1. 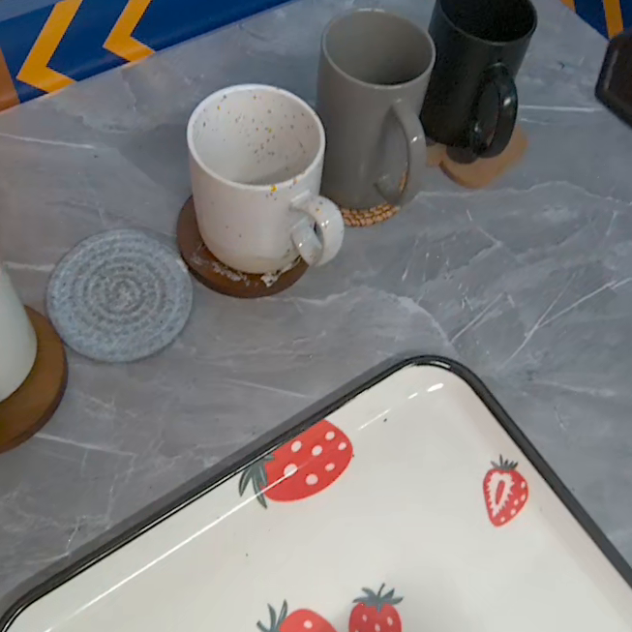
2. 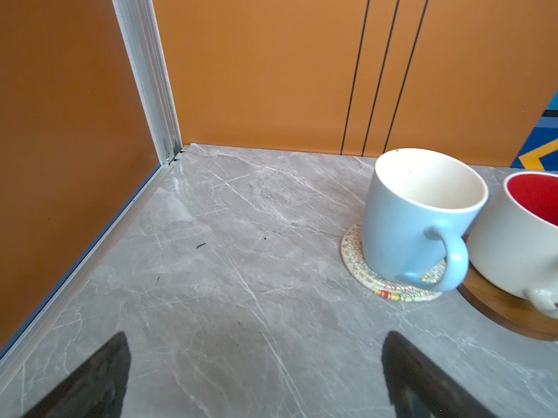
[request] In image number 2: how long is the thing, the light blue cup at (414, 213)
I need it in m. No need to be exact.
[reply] approximately 0.12 metres
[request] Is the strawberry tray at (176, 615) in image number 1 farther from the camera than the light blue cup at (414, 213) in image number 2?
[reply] yes
